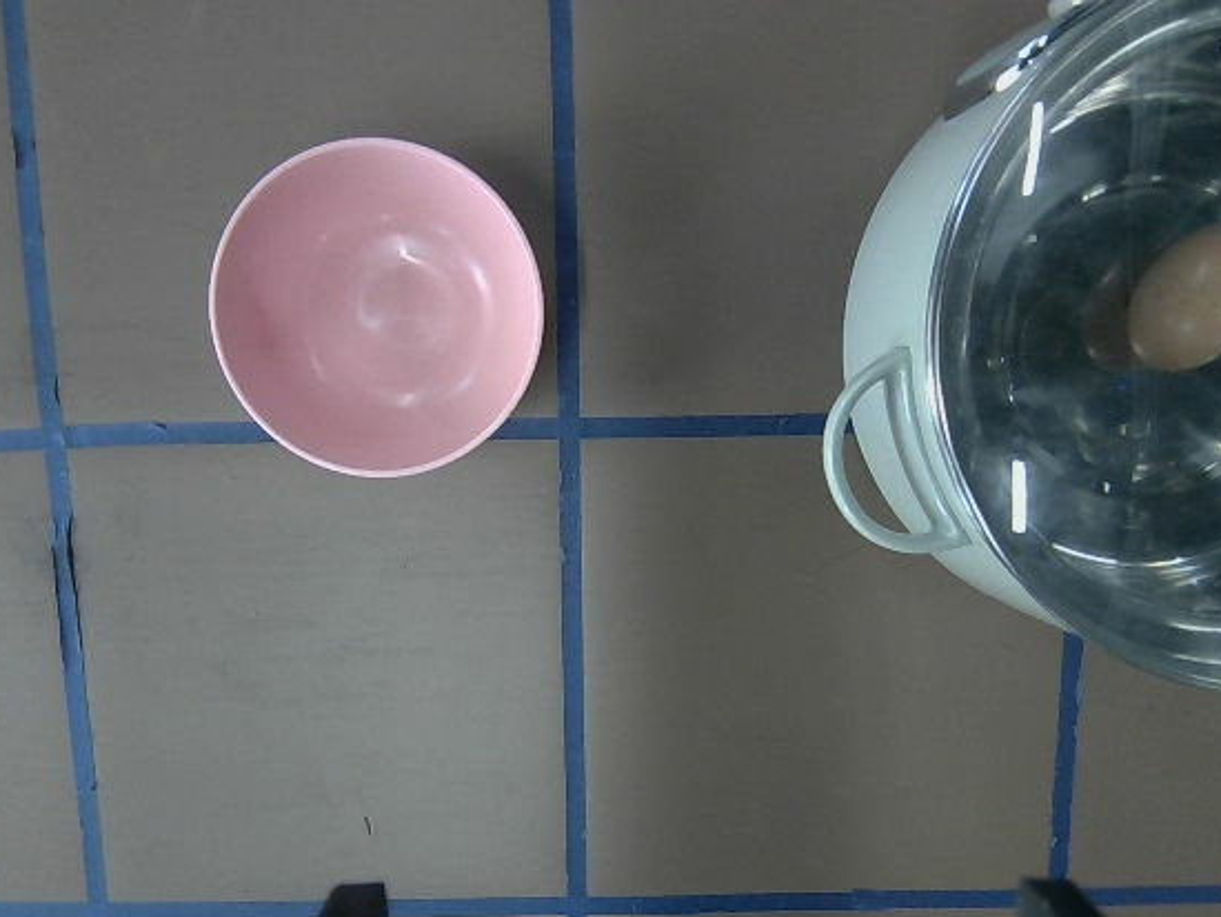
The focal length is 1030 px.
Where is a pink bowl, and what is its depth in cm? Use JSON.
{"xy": [376, 287], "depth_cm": 45.8}
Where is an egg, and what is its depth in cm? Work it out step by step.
Location: (1191, 300)
Opposite edges: (1168, 369), (1218, 224)
Apparent size = sqrt((1218 - 1168)**2 + (369 - 224)**2) = 153 px
Physical size ~ 5.7 cm
Distance from the camera = focal length * physical size / apparent size = 1030 * 5.7 / 153 = 38.4 cm
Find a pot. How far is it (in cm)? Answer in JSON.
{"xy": [1082, 398], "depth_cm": 42.9}
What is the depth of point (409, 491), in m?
0.48
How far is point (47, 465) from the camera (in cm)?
48.1
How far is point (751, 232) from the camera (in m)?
0.46
